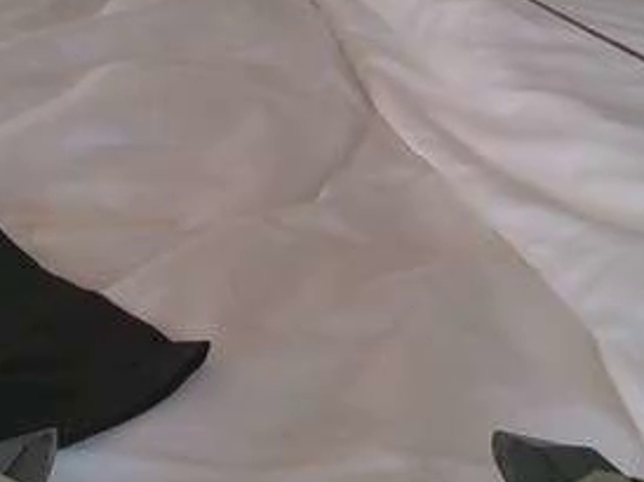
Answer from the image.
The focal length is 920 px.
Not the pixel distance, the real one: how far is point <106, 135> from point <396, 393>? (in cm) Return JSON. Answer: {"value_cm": 30.1}
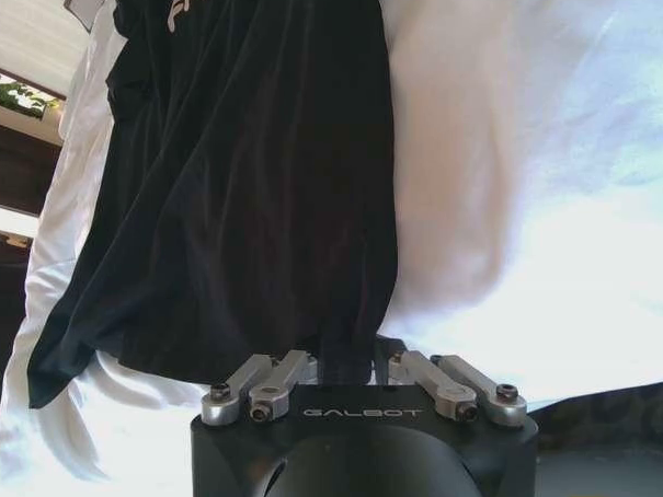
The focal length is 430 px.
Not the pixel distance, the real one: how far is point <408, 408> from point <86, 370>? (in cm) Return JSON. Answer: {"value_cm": 42.6}
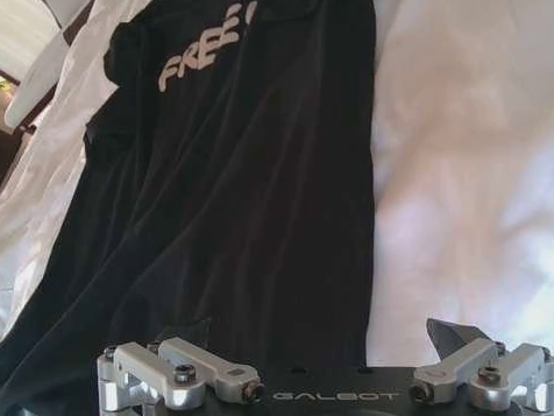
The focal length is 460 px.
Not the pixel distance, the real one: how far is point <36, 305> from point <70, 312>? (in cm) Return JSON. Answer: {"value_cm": 11.5}
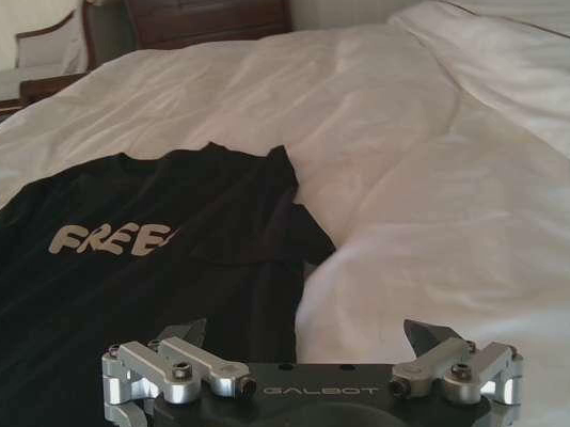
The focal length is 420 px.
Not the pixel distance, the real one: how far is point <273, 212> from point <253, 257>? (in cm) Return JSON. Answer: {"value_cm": 8.4}
